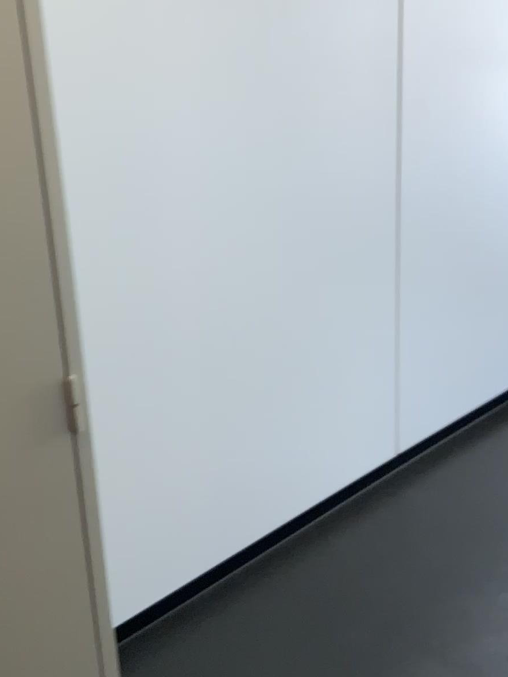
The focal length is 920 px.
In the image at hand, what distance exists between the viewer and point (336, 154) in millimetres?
2363

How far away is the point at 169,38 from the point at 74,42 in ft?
0.83

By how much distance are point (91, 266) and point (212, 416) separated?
58 centimetres

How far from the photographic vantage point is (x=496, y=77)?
2.78 m

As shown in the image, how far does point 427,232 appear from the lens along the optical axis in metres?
2.73

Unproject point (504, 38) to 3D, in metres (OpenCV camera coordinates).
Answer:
(0.77, -0.92, 2.76)

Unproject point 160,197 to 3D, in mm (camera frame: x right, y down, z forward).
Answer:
(-205, -308, 2007)

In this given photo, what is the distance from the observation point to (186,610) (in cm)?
237

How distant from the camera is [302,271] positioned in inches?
94.2

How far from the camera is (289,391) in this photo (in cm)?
248

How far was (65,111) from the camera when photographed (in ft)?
5.74

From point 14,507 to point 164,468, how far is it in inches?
35.9

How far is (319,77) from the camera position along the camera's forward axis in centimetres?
225

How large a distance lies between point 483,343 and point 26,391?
2.12 m

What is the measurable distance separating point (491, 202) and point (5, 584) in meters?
2.08

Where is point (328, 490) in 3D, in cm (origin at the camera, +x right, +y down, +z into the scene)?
(21, 43, 271)

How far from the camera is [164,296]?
2.09 metres
